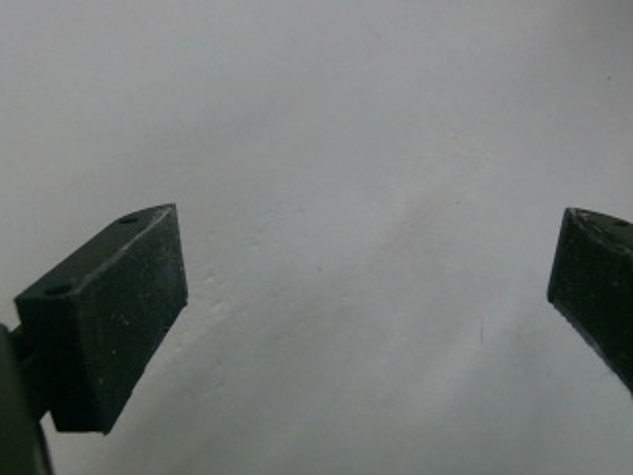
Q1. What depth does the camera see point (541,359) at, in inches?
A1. 5.3

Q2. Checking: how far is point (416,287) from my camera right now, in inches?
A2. 5.6

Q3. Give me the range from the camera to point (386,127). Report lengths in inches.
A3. 6.5

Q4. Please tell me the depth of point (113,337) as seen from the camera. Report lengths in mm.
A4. 75

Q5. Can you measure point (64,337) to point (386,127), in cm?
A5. 13.2

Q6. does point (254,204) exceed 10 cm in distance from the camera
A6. yep

